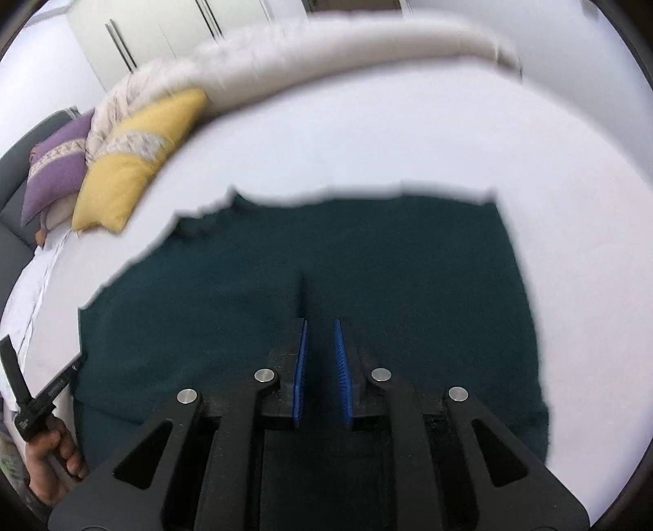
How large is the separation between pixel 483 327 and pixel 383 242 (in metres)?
0.102

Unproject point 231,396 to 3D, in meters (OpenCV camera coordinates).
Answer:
(-0.028, 0.041, 0.068)

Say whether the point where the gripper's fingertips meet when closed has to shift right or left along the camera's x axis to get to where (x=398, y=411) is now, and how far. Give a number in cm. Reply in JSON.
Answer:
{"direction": "right", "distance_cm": 2.2}

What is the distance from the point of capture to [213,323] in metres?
0.205

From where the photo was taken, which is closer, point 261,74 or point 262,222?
point 262,222

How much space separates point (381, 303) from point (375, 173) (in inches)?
7.24

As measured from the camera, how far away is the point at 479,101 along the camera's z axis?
12.47 inches

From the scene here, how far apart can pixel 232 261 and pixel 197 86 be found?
68.4cm

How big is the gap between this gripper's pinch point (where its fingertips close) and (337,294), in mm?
58

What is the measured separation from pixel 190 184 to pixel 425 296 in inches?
19.15

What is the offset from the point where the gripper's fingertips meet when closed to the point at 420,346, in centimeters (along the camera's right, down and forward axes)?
(6.2, 1.3, 1.3)

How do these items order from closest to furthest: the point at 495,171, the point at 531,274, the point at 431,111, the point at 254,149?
the point at 531,274, the point at 495,171, the point at 431,111, the point at 254,149

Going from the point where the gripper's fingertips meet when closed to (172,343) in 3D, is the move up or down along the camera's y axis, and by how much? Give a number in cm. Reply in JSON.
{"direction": "down", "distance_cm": 3.7}

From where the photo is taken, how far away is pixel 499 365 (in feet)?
0.387

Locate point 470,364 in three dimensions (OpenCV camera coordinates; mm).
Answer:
(92, 59, 125)

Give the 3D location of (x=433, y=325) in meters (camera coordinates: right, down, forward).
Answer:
(0.074, 0.038, 0.148)

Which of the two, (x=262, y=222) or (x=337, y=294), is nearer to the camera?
(x=337, y=294)

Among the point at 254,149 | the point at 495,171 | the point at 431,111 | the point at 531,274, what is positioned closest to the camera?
the point at 531,274

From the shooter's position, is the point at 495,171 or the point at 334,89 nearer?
the point at 495,171

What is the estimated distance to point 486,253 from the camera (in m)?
0.168

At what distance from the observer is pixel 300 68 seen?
20.62 inches

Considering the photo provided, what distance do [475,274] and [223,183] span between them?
0.401 m

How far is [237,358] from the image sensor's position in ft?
0.577

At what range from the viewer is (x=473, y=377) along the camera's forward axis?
12.0 centimetres

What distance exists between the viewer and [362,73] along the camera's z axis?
0.515 metres

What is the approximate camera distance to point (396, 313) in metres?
0.162

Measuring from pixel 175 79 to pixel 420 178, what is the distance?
2.908 feet
